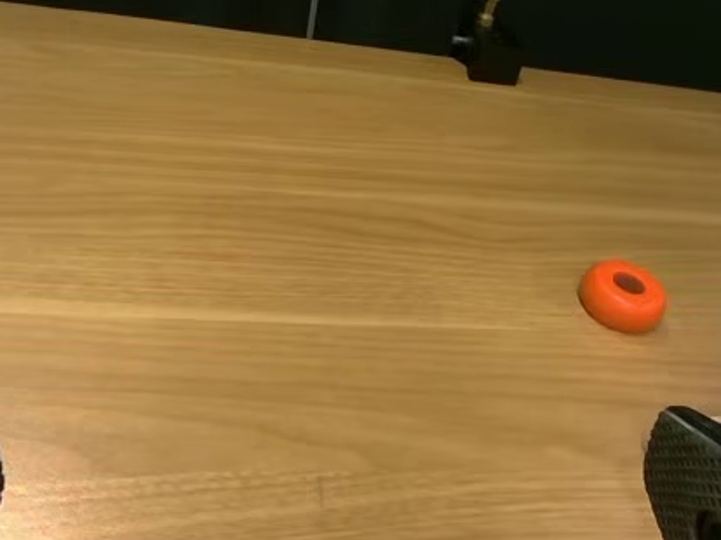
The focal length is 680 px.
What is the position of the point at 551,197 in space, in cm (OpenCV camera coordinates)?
(12.7, -4.9, 46.3)

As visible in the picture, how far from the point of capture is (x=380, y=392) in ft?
0.98

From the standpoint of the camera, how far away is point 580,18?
0.74 m

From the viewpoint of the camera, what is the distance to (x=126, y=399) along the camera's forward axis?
26.6cm

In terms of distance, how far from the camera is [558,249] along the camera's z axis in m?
0.42

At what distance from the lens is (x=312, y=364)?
303mm

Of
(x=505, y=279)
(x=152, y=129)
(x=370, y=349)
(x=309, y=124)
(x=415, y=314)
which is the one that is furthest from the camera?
(x=309, y=124)

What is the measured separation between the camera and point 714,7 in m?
0.75

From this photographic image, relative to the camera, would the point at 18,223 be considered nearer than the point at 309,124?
Yes

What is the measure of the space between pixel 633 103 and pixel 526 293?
34.6cm

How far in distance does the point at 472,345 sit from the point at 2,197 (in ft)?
0.82

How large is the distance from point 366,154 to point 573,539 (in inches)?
10.65

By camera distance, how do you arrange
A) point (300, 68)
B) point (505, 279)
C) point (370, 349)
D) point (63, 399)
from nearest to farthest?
1. point (63, 399)
2. point (370, 349)
3. point (505, 279)
4. point (300, 68)

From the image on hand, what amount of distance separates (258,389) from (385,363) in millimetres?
61

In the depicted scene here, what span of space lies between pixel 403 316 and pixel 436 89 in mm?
286

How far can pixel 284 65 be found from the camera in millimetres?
539

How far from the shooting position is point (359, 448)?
27.5cm

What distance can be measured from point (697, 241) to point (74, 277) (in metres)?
0.39

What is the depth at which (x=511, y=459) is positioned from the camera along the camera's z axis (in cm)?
28.9

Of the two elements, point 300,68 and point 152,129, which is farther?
point 300,68

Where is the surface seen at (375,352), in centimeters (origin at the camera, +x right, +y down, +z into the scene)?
(0.6, 3.7, 31.7)

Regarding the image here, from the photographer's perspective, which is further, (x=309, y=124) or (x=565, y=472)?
(x=309, y=124)

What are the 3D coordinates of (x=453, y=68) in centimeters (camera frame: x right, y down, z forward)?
(8.3, -18.1, 60.8)
